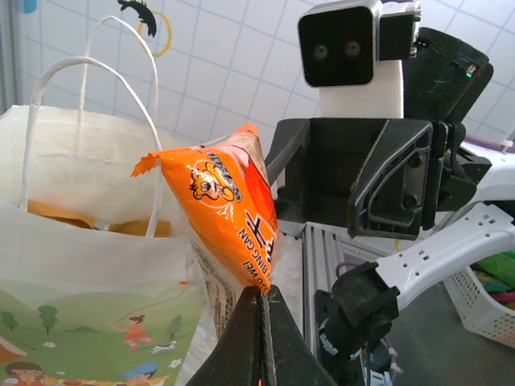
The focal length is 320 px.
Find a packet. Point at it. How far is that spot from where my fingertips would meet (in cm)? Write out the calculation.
Where the fingertips would meet: at (261, 303), depth ≈ 9.6 cm
Packet: at (217, 180), depth ≈ 7.8 cm
Forward = object depth − fingertip depth = 7.8 − 9.6 = -1.8 cm
Right of the fingertips ≈ -1.1 cm
Down from the fingertips ≈ -3.6 cm
Total distance = √(forward² + right² + down²) = √((-1.8)² + (-1.1)² + (-3.6)²) = 4.2 cm
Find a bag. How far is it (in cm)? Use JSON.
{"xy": [100, 305], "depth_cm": 23.3}
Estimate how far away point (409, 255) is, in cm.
44.2
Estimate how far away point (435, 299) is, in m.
0.70
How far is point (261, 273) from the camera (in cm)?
8.5
